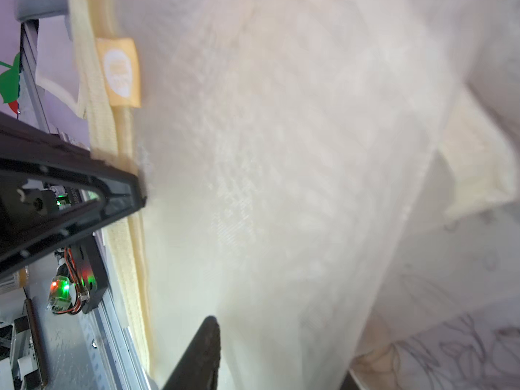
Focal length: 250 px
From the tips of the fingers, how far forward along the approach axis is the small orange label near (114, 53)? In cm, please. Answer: About 4.5 cm.
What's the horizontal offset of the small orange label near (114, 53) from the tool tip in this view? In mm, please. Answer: Best guess: 57 mm left.
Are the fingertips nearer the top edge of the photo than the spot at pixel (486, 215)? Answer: No.
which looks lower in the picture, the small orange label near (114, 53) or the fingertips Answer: In the picture, the fingertips appear lower than the small orange label near (114, 53).
